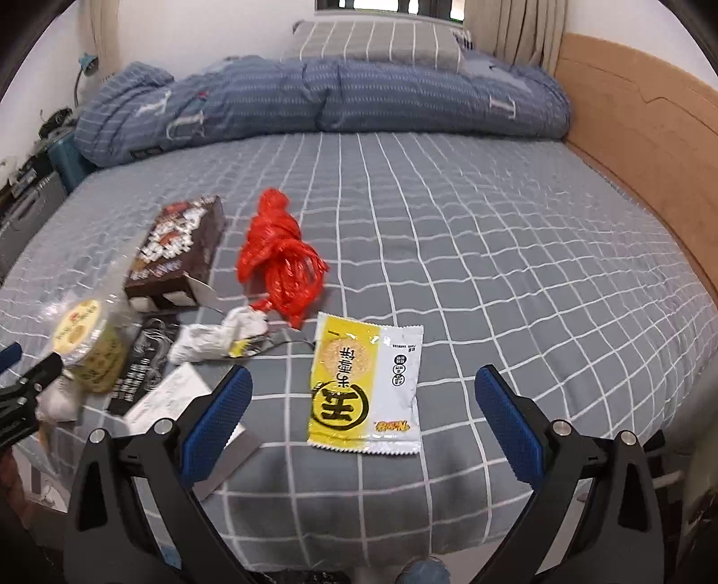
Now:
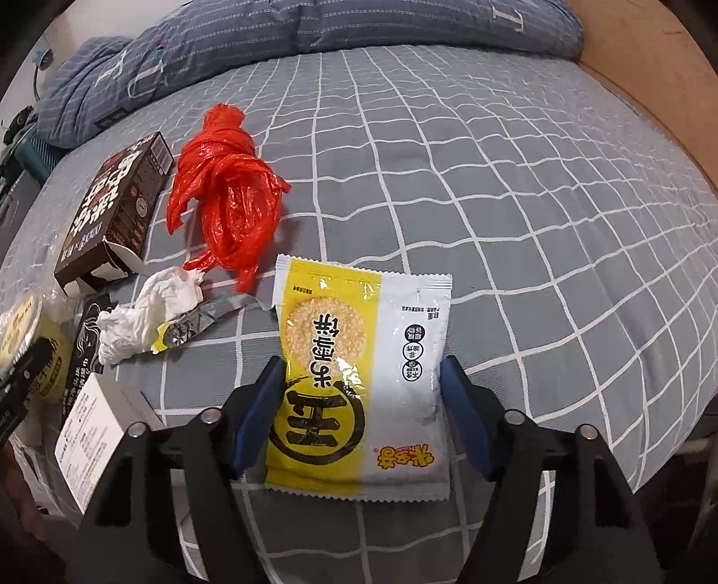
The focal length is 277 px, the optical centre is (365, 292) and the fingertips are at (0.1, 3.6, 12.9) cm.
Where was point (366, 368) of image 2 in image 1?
[370, 377]
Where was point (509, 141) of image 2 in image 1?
[478, 236]
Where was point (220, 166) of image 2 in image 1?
[282, 246]
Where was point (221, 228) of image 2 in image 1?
[280, 287]
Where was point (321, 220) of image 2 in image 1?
[343, 291]
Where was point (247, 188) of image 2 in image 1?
[299, 263]
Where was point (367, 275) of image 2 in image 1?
[372, 327]
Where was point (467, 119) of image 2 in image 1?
[449, 218]
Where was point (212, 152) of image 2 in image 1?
[274, 233]
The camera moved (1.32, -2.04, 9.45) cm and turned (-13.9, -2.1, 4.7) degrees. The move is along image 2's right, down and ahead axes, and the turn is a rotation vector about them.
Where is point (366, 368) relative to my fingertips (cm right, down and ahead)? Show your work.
Match in image 1: (370, 377)
Lens distortion: small
With the camera's turn undone = (370, 377) rotated by (13.9, 2.1, -4.7) degrees = (384, 306)
Shift in y = 306 - 368 = -62 px
Pixels from centre = 306 - 292 = 14 px
Depth = (focal length * move down - pixels from centre * move ahead) / shift = (277 * (-2.04) - 14 * 9.45) / (-62) = (-565.08 - 132.3) / (-62) = -697.38 / (-62) = 11.2 cm
Right of the camera = (x - centre x) * depth / focal length = (366 - 365) * 11.2 / 277 = 0.0 cm
Down from the camera = (y - centre y) * depth / focal length = (368 - 292) * 11.2 / 277 = 3.1 cm
Offset = (right, down, depth) - fingertips = (0.0, 3.1, 11.2) - (0.1, 3.6, 12.9) = (-0.1, -0.5, -1.7) cm
Would the fingertips close on that exact spot? yes
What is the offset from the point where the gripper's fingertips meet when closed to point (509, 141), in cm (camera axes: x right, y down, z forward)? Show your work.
Match in image 1: (478, 236)
Lens distortion: too large to triangulate
Estimated depth: about 21.4 cm
Right of the camera: about 14.0 cm
Down from the camera: about -14.7 cm
Offset = (right, down, depth) - fingertips = (14.0, -14.7, 21.4) - (0.1, 3.6, 12.9) = (13.9, -18.3, 8.5) cm
Would the fingertips close on that exact spot? no
